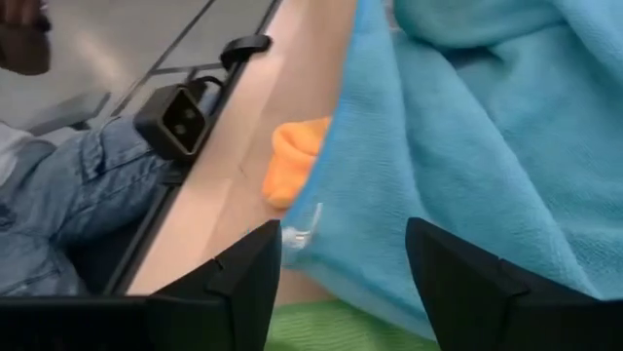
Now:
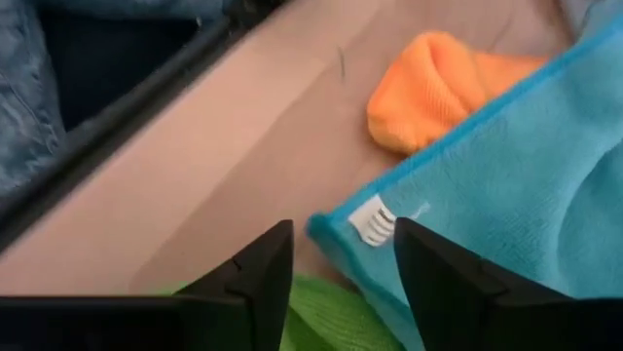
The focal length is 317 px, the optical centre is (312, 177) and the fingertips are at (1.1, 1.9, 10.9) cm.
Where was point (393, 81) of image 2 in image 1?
[276, 166]
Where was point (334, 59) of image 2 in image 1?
[237, 174]
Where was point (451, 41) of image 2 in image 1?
[293, 125]
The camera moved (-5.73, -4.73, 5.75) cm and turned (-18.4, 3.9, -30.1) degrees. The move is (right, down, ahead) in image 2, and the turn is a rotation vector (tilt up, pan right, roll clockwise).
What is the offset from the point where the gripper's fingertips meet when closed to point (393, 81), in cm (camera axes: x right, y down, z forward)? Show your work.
Same point in image 1: (276, 166)
Lens distortion: small
Without the rotation = (276, 166) rotated by (18.4, -3.9, 30.1) degrees = (290, 39)
Parallax in x = 290 - 393 = -103 px
Pixels from centre = 290 - 312 = -22 px
Depth = (focal length · move right - pixels from centre · move ahead) / parallax = (317 · (-5.73) - (-22) · 5.75) / (-103) = (-1816.41 - (-126.5)) / (-103) = -1689.91 / (-103) = 16.4 cm
Right of the camera = (x - centre x) · depth / focal length = (393 - 312) · 16.4 / 317 = 4.2 cm
Down from the camera = (y - centre y) · depth / focal length = (81 - 177) · 16.4 / 317 = -5.0 cm
From the fingertips = (right, down, depth) - fingertips = (4.2, -5.0, 16.4) - (1.1, 1.9, 10.9) = (3.1, -6.9, 5.5) cm
Between the fingers? no
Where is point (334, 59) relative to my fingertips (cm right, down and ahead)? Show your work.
Same point in image 1: (237, 174)
Lens distortion: small
Without the rotation = (237, 174) rotated by (18.4, -3.9, 30.1) degrees = (249, 24)
Parallax in x = 249 - 334 = -85 px
Pixels from centre = 249 - 312 = -63 px
Depth = (focal length · move right - pixels from centre · move ahead) / parallax = (317 · (-5.73) - (-63) · 5.75) / (-85) = (-1816.41 - (-362.25)) / (-85) = -1454.16 / (-85) = 17.1 cm
Right of the camera = (x - centre x) · depth / focal length = (334 - 312) · 17.1 / 317 = 1.2 cm
Down from the camera = (y - centre y) · depth / focal length = (59 - 177) · 17.1 / 317 = -6.4 cm
From the fingertips = (right, down, depth) - fingertips = (1.2, -6.4, 17.1) - (1.1, 1.9, 10.9) = (0.1, -8.3, 6.2) cm
Between the fingers? no
